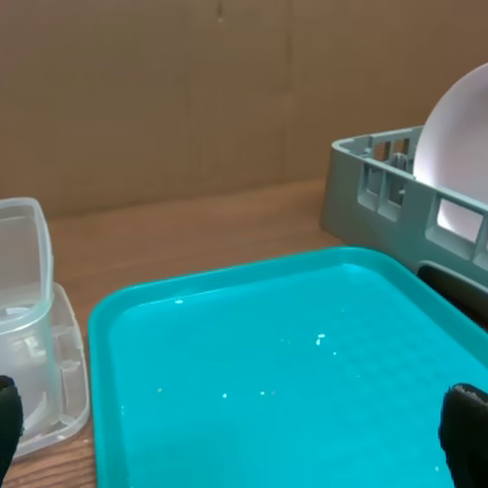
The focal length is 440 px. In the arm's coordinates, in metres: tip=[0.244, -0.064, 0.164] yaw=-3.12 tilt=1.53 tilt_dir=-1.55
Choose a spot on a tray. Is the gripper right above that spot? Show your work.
Tray: at (278, 365)
Spot straight below the gripper: below the image
Error right in the image: about 0.034 m
Error up in the image: about 0.187 m
Image right, in the arm's axes = (cos(yaw), sin(yaw)) = (cos(-3.12), sin(-3.12)) = (-1.000, -0.022)
Image up, in the arm's axes = (-sin(yaw), cos(yaw)) = (0.022, -1.000)
Move = error right * image right + error up * image up = 0.034 * (-1.000, -0.022) + 0.187 * (0.022, -1.000) = (-0.030, -0.188) m
New position = tip + move = (0.244, -0.064) + (-0.030, -0.188) = (0.214, -0.252) m
Distance to move = sqrt((-0.030)^2 + (-0.188)^2) = 0.190 m
Lined up (within 0.02 m)? 0.190 >= 0.02, so no
